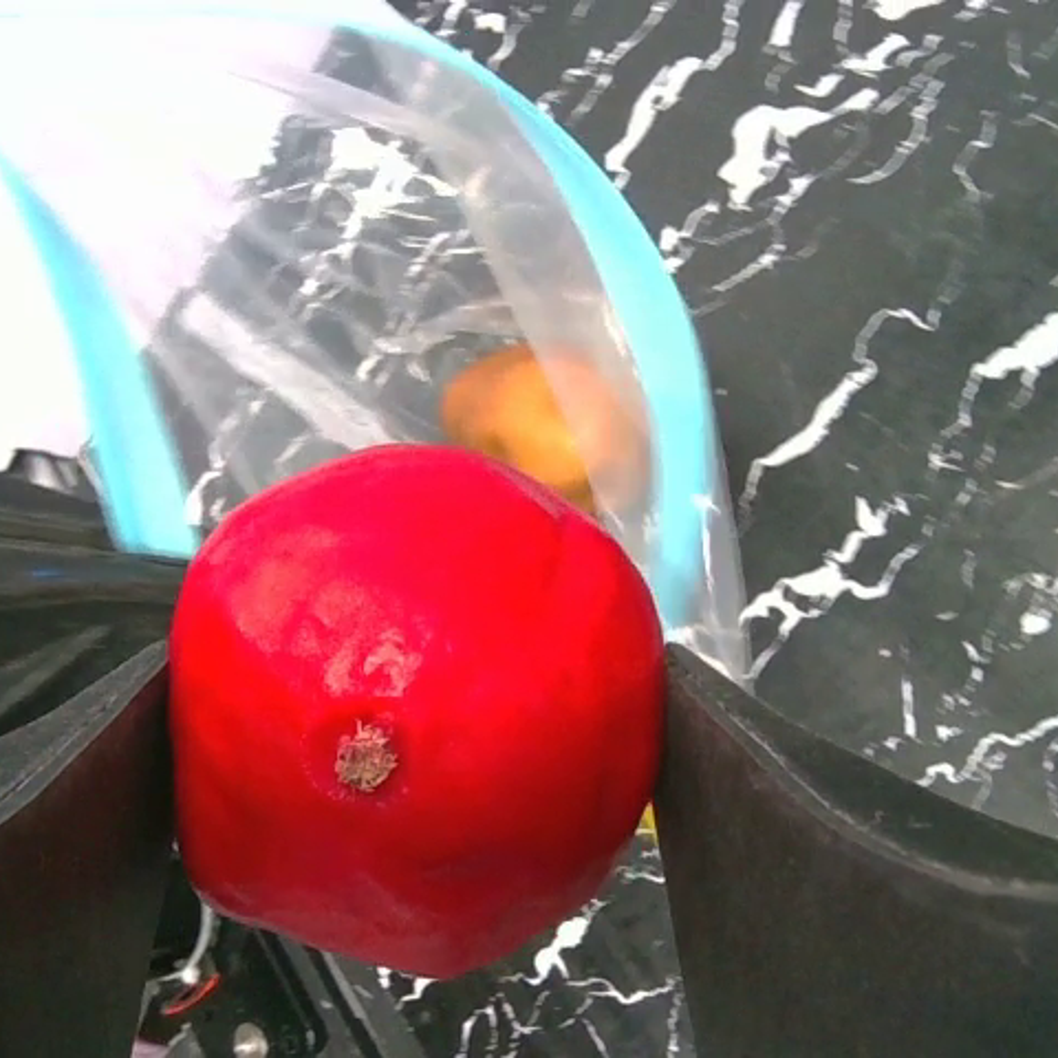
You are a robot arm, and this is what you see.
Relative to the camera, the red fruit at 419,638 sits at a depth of 4.3 in.
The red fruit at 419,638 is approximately 2.5 in in width.
